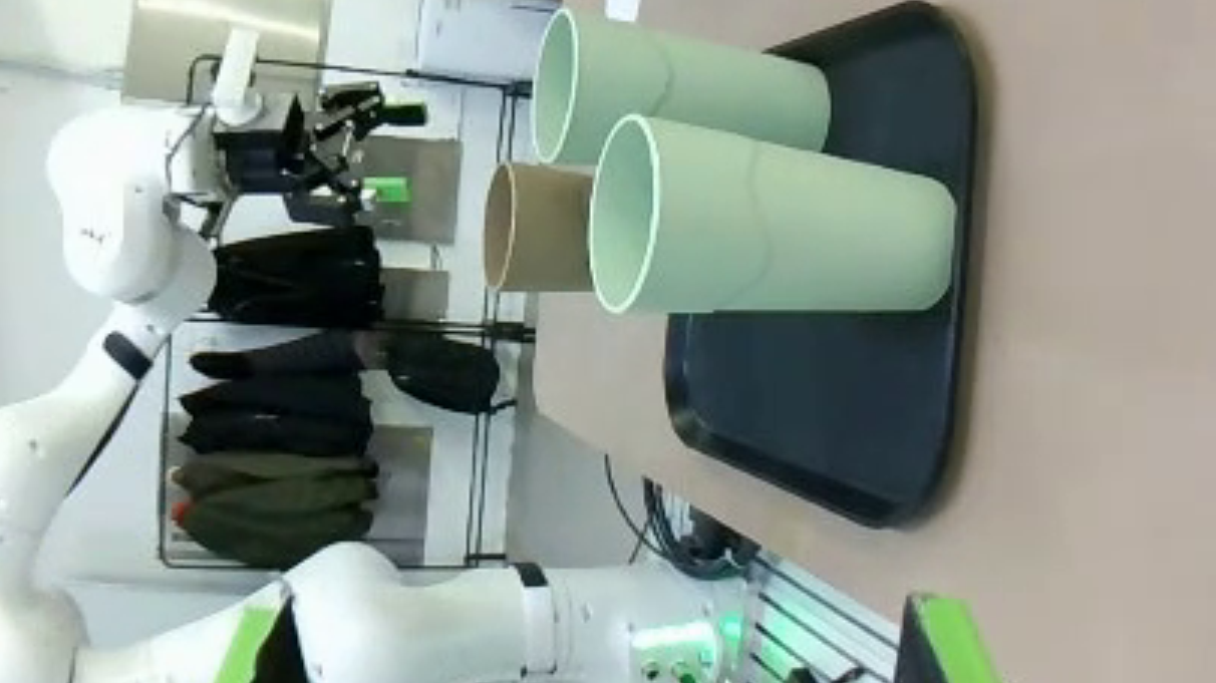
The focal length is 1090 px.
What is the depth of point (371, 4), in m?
4.219
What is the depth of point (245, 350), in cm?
400.8
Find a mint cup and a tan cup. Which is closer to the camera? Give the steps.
Mint cup: at (705, 218), depth ≈ 43.9 cm
Tan cup: at (540, 209), depth ≈ 65.9 cm
Comparison: 43.9 < 65.9
Closer to the camera: mint cup
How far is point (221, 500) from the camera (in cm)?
388.8
